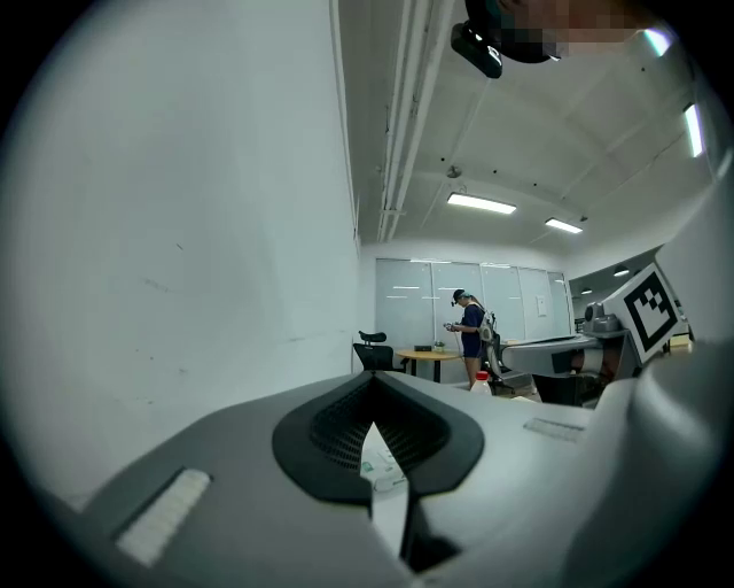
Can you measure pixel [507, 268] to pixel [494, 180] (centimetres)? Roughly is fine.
186cm.

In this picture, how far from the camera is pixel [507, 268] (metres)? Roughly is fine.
3.17m.

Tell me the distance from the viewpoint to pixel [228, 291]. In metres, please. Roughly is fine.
0.19m.

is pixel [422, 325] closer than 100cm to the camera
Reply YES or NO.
NO.

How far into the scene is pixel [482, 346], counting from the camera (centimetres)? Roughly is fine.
182cm.

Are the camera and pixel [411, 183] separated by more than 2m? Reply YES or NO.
YES.

